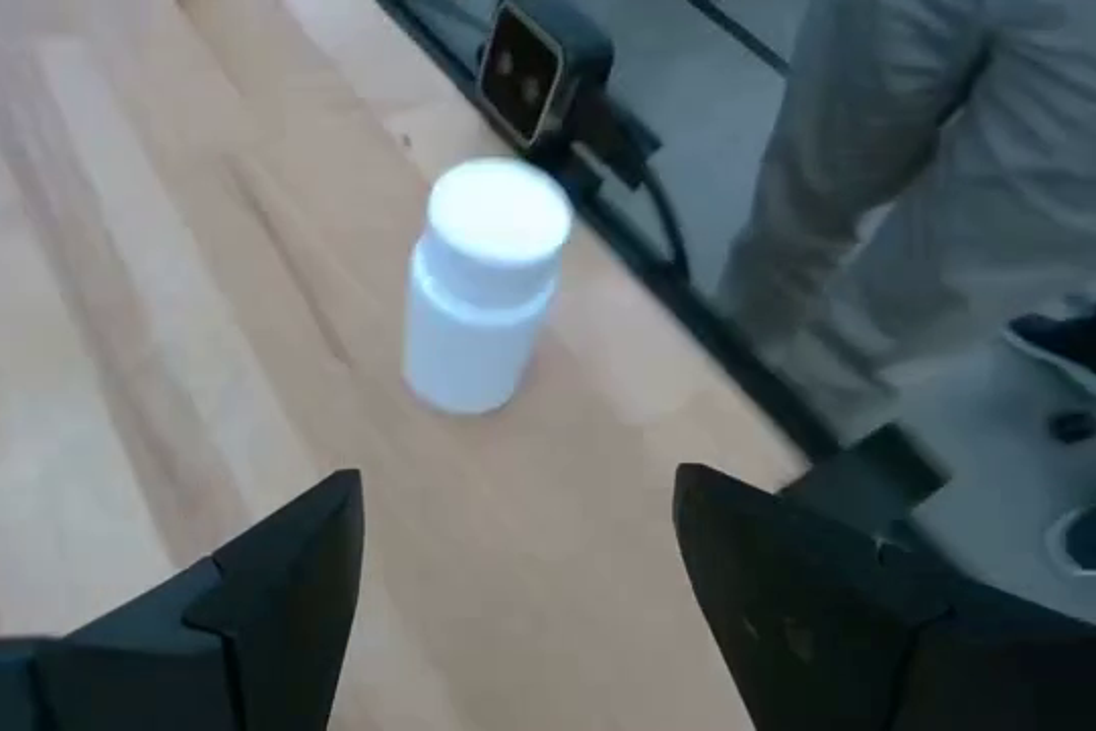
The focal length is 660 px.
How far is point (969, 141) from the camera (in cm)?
54.3
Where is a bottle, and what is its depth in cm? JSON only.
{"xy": [486, 252], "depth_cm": 15.0}
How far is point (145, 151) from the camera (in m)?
0.257
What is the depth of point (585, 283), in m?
0.246
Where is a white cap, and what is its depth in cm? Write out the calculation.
Location: (500, 216)
Endpoints: (497, 159), (497, 307)
Size in the image = 307 - 159 = 148 px
Real size: about 3.8 cm
Distance from the camera = focal length * real size / size in the image = 660 * 3.8 / 148 = 16.9 cm
